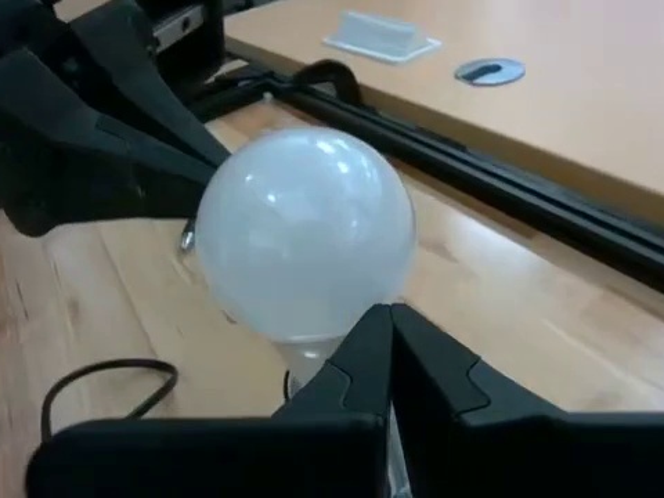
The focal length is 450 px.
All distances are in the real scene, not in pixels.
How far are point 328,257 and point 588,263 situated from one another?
0.738 feet

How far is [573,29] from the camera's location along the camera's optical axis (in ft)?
1.766

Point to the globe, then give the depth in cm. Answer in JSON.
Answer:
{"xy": [306, 234], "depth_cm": 10.2}

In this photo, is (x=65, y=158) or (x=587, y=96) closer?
(x=65, y=158)

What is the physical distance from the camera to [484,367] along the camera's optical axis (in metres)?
0.072

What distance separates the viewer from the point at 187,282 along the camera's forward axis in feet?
1.062

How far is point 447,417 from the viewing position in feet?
0.206

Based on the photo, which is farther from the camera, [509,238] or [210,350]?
[509,238]

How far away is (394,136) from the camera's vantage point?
1.292 ft

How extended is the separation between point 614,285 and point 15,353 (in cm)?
37.4

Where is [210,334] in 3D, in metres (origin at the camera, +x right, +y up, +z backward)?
(-0.074, -0.052, -0.282)

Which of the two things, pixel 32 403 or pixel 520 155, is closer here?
pixel 32 403

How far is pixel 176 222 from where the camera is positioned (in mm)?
388

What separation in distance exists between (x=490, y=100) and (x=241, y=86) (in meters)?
0.300

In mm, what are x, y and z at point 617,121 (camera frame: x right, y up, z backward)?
(242, 109, -366)

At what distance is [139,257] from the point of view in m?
0.358

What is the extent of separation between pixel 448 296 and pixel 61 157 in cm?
20.6

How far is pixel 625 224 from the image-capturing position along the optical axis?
0.259m
